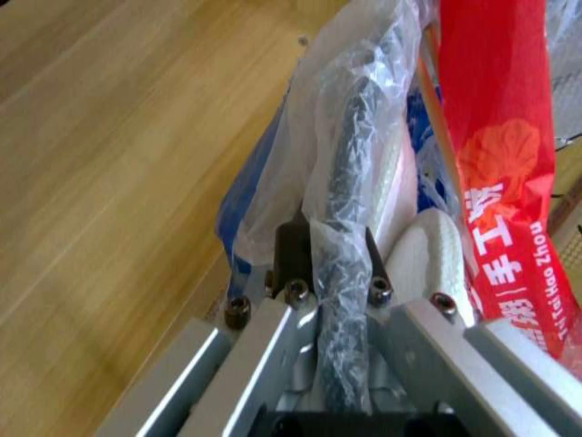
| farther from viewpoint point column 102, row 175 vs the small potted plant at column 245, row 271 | Small potted plant not visible |
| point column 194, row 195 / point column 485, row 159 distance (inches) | 10.7 |
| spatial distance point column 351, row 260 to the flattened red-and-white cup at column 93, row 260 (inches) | Can't see any flattened red-and-white cup |
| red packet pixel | column 504, row 181 |
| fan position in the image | Not in view |
